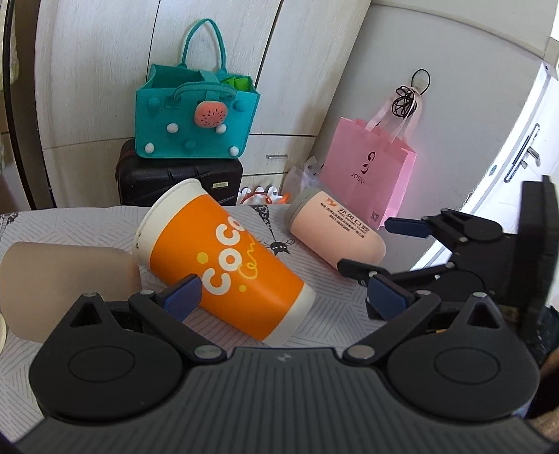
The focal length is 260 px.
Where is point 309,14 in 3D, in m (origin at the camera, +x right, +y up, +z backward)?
(0.085, 0.643, -0.650)

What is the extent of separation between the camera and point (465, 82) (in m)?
0.502

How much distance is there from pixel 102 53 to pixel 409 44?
90.7cm

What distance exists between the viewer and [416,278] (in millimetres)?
168

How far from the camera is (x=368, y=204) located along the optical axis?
76.9 centimetres

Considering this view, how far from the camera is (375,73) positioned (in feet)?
2.555

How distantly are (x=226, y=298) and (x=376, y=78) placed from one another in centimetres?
89.3

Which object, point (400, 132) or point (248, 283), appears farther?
point (400, 132)

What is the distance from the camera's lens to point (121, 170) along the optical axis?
0.562 metres

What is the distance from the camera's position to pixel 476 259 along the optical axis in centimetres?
16.3

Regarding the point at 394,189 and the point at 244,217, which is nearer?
the point at 244,217

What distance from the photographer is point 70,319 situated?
2.44 inches

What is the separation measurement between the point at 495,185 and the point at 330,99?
2.263ft

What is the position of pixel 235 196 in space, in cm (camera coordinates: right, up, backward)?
(-14.2, 5.7, -77.7)

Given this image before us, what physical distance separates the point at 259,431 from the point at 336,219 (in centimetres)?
24.6

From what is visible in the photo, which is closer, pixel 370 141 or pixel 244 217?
pixel 244 217

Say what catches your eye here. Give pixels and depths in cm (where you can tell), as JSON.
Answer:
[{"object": "frosted beige cup", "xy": [66, 279], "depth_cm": 11.5}, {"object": "patterned tablecloth", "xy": [314, 328], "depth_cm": 22.9}, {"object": "teal felt bag", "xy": [196, 115], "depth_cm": 52.0}, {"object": "black case", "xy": [178, 175]}, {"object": "peach cup", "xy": [335, 229], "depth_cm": 26.8}, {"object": "pink paper bag", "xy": [370, 175], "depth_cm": 75.8}]

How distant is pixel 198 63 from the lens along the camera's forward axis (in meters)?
0.616
